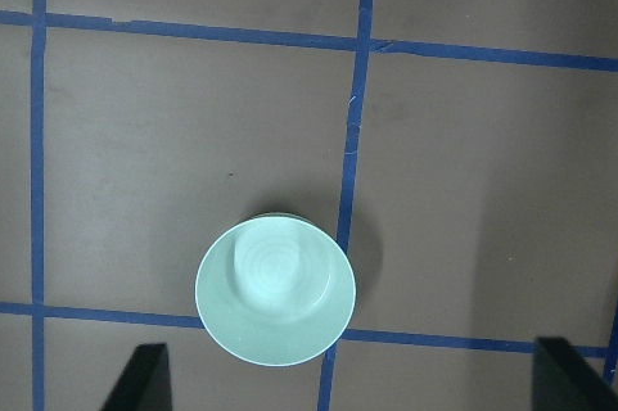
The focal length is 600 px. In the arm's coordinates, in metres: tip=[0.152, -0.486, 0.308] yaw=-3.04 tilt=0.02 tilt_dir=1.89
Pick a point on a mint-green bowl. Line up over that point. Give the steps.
Mint-green bowl: pixel (276, 279)
Where the gripper would land: (319, 164)
Error right in the image ≈ -0.036 m
Error up in the image ≈ -0.094 m
Image right, in the arm's axes = (cos(yaw), sin(yaw)) = (cos(-3.04), sin(-3.04)) = (-0.995, -0.101)
Image up, in the arm's axes = (-sin(yaw), cos(yaw)) = (0.101, -0.995)
Move = error right * image right + error up * image up = -0.036 * (-0.995, -0.101) + (-0.094) * (0.101, -0.995) = (0.026, 0.097) m
Goal = tip + move = (0.152, -0.486) + (0.026, 0.097) = (0.178, -0.389) m
Distance to move = sqrt(0.026^2 + 0.097^2) = 0.100 m
Lined up to begin with (within 0.02 m)? 0.100 >= 0.02, so no
